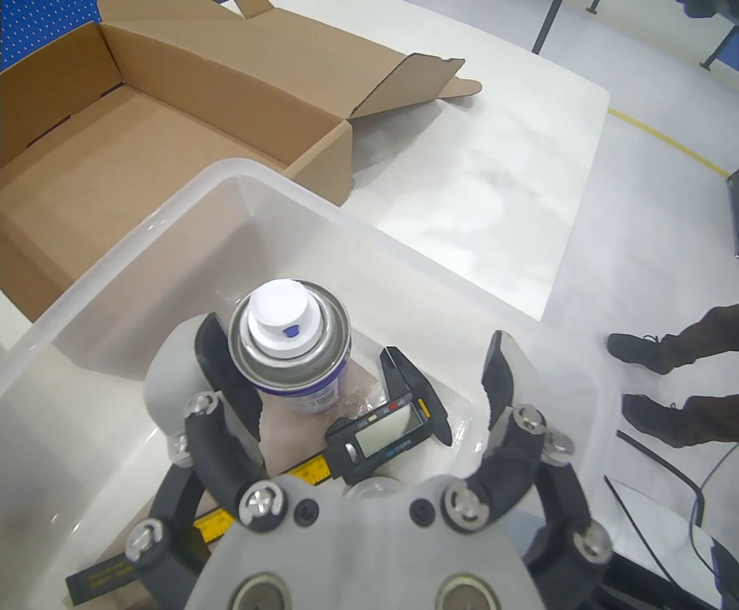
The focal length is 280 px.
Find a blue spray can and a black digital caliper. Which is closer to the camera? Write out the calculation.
Blue spray can: pixel (291, 345), depth ~ 9.4 cm
Black digital caliper: pixel (385, 428), depth ~ 16.4 cm
Comparison: 9.4 < 16.4
Closer to the camera: blue spray can
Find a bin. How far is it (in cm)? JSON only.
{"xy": [189, 231], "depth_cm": 12.4}
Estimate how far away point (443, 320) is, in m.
0.14
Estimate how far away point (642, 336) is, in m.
1.05
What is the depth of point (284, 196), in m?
0.12
